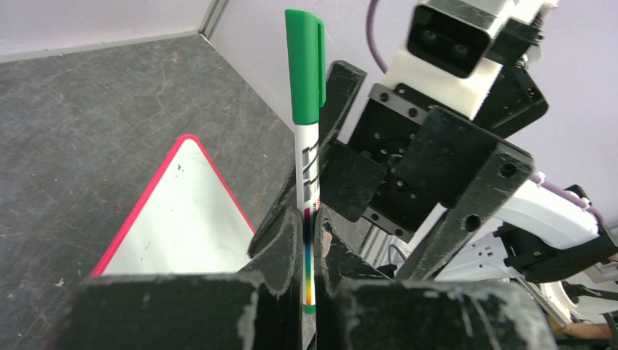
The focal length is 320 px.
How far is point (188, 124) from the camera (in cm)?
66.8
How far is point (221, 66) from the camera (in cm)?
83.1
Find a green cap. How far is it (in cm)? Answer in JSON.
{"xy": [303, 25], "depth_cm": 11.2}
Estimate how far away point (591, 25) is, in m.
0.529
